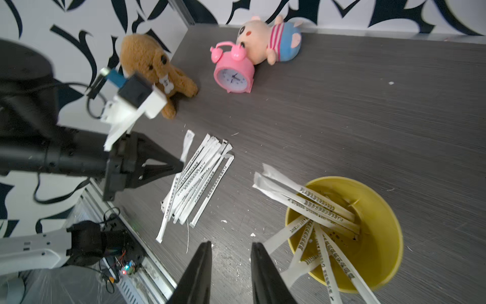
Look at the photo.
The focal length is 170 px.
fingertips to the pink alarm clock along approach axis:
392 millimeters
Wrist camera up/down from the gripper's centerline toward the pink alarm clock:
Up
